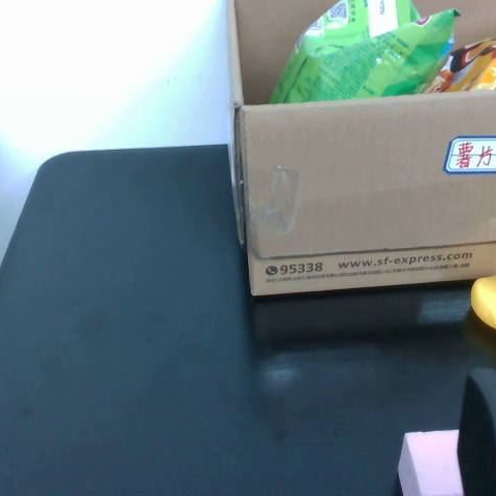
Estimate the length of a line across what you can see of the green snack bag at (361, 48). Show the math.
Real span ≈ 11.0 cm
Endpoints: (292, 53), (452, 42)
Span in the image = √((452 − 292)² + (53 − 42)²) = 160 px
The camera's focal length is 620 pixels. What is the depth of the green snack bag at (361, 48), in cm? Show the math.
Distance = focal length × real span / span in the image = 620 × 11.0 / 160 = 42.6 cm
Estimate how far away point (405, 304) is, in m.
0.437
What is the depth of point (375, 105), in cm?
35.4
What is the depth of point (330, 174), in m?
0.381
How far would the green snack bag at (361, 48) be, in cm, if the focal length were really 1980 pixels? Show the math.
Distance = focal length × real span / span in the image = 1980 × 11.0 / 160 = 136.1 cm
